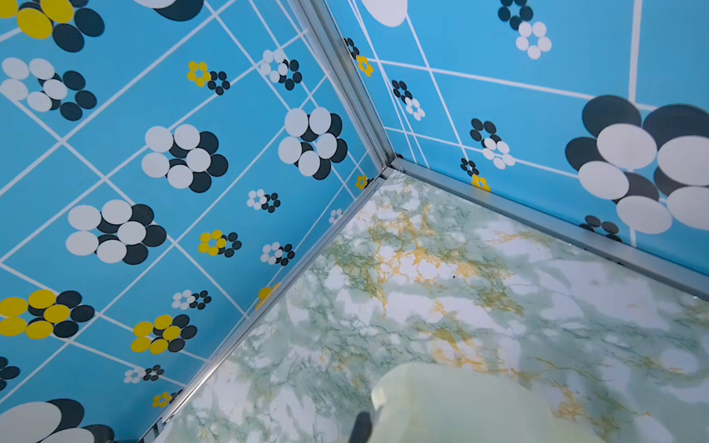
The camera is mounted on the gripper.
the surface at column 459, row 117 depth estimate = 20.3 in
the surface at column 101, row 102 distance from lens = 18.4 in
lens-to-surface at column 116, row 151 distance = 19.4 in
